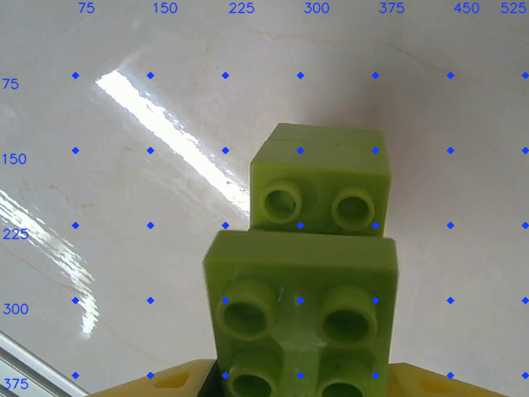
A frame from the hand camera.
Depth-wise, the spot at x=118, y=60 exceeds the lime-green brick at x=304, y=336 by 101 mm.
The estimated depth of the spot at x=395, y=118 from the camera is 163 mm.
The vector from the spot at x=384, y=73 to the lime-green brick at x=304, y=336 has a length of 113 mm.
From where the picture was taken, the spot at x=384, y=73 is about 158 mm away.
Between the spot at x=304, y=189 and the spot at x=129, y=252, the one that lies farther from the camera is the spot at x=129, y=252.
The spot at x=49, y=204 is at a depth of 212 mm.
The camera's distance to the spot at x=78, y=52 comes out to 179 mm.
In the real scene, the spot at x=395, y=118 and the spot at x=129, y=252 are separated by 136 mm, point to point.
